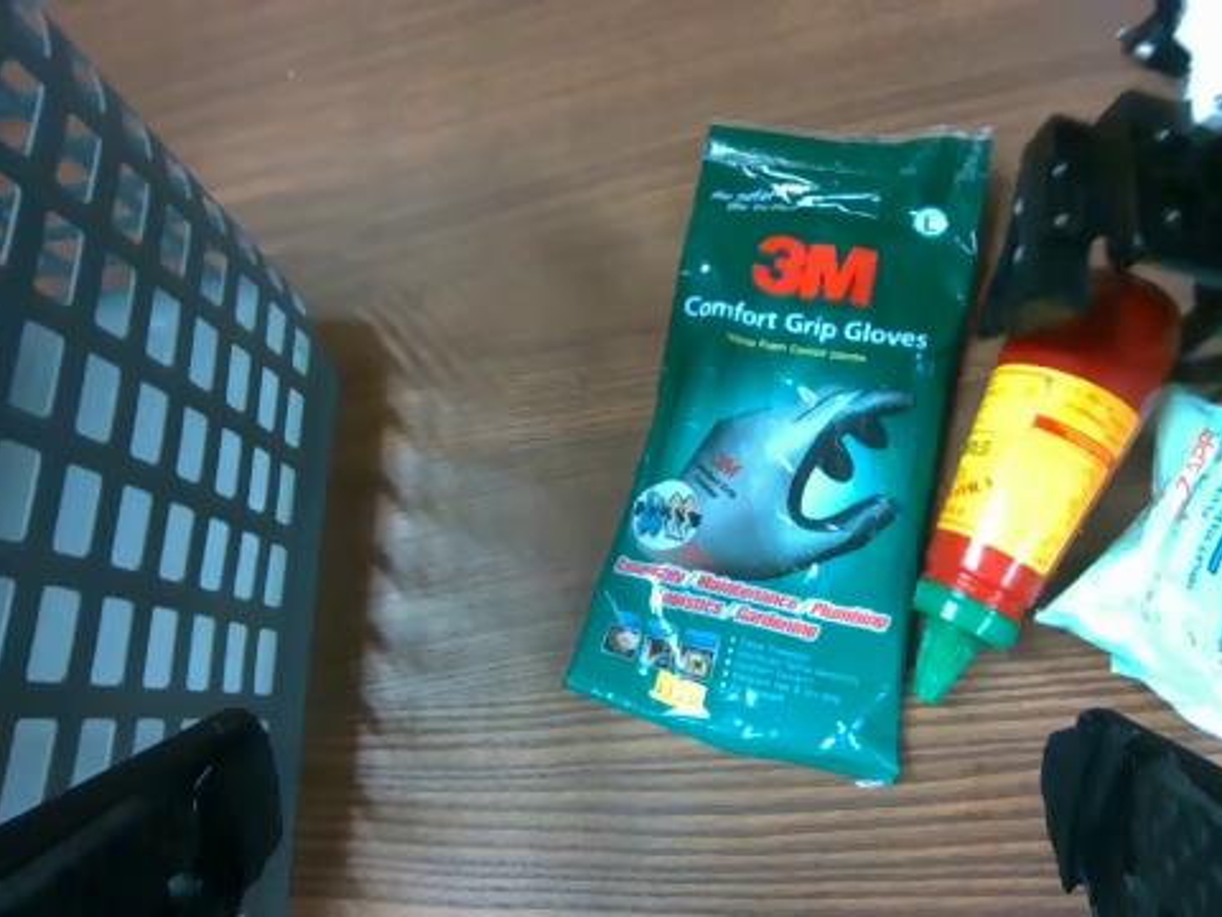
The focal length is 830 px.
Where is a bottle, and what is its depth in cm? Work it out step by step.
Pixel: (1083, 370)
Edges: (966, 451), (1083, 517)
Apparent size = √((1083 - 966)² + (517 - 451)²) = 134 px
Actual size ≈ 4.9 cm
Depth = focal length × actual size / apparent size = 830 × 4.9 / 134 = 30.4 cm
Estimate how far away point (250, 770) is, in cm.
9.1
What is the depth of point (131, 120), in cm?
28.6
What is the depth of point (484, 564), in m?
0.391
